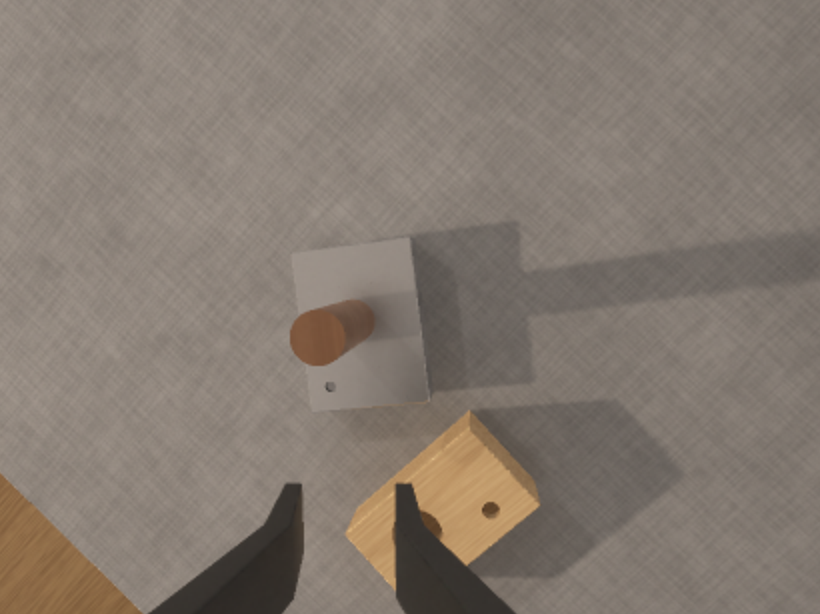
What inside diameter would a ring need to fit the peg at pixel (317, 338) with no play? 1.7 centimetres
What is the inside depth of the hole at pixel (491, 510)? 0.5 centimetres
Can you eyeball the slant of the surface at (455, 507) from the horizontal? 0°
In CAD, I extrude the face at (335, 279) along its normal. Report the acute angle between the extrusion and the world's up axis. 0°
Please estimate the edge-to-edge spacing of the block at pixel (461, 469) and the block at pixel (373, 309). 1.6 centimetres
